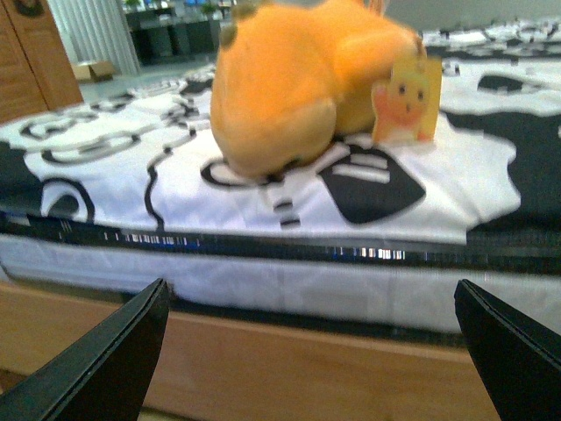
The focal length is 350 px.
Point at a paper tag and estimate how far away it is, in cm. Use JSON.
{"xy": [406, 101], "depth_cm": 28.5}
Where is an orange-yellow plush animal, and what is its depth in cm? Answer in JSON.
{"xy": [299, 69], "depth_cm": 26.7}
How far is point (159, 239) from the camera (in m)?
0.300
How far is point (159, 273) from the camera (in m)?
0.309
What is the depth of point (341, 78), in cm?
29.4
